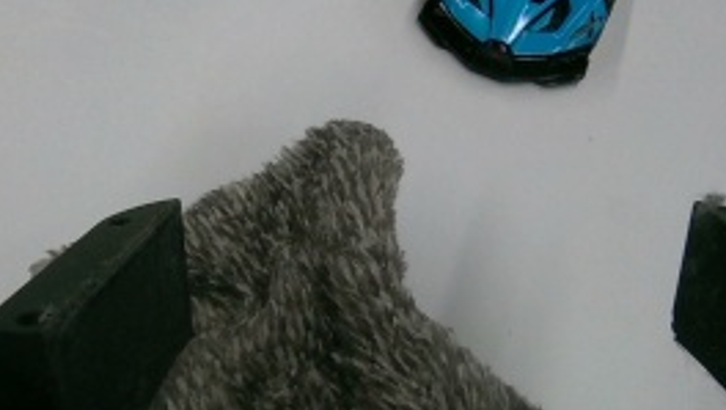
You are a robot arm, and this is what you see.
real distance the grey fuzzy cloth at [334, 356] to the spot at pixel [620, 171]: 14.5 cm
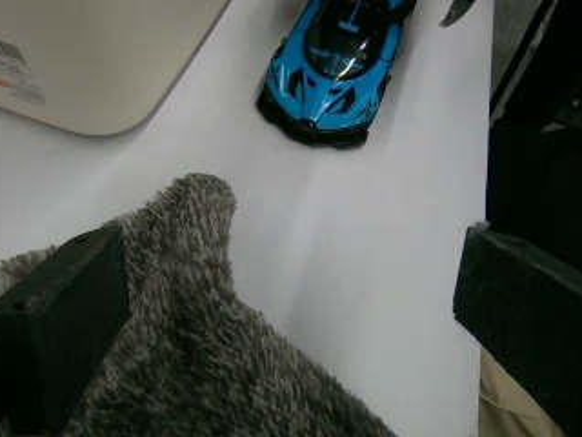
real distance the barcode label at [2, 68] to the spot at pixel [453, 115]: 24.7 cm
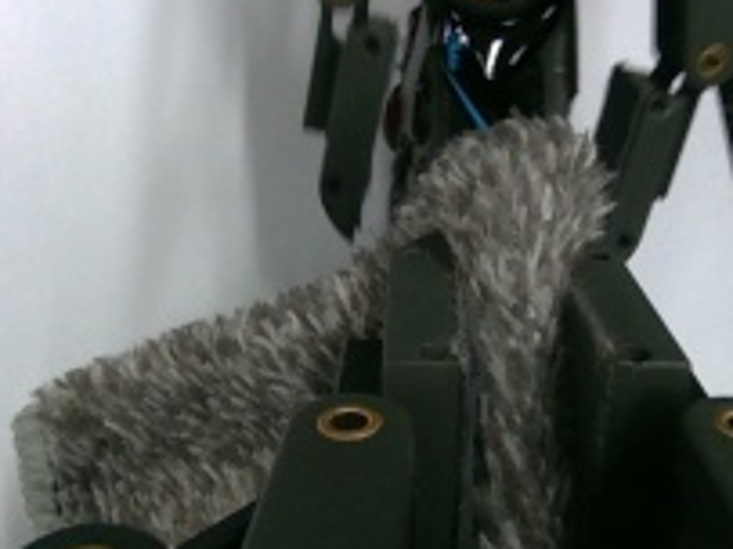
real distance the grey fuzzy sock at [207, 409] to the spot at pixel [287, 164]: 9.3 cm
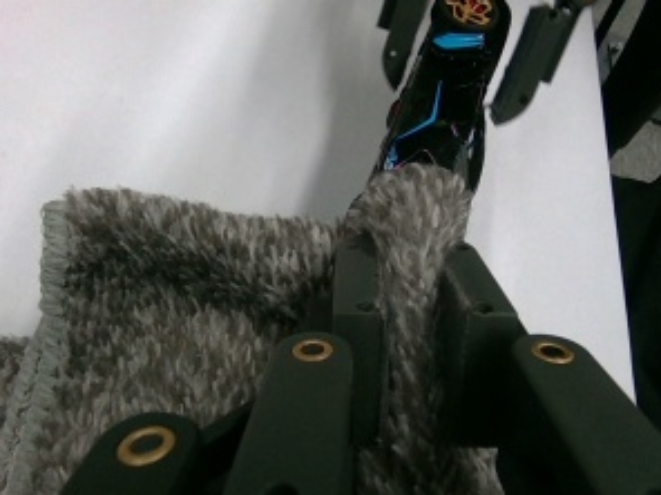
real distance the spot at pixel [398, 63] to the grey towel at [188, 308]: 10.7 cm
